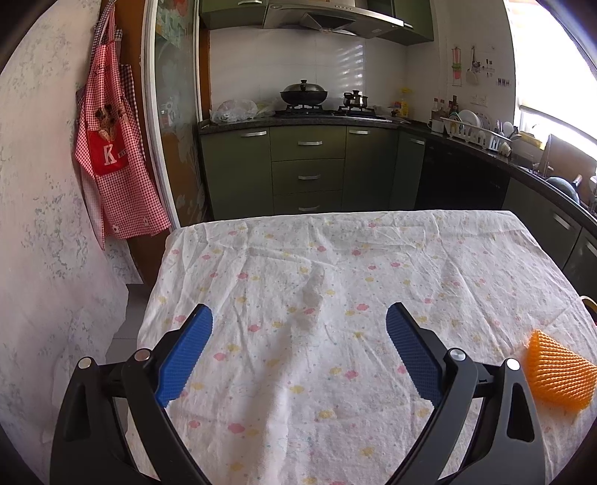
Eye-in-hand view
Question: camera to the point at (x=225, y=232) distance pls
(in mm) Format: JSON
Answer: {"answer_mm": 263}

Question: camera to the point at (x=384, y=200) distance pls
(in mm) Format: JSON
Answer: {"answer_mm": 1596}

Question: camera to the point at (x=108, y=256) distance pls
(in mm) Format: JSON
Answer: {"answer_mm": 737}

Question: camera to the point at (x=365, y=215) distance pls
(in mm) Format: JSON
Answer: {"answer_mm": 288}

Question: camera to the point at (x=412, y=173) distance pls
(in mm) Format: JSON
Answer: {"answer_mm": 1292}

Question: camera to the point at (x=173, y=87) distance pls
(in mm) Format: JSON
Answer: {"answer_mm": 731}

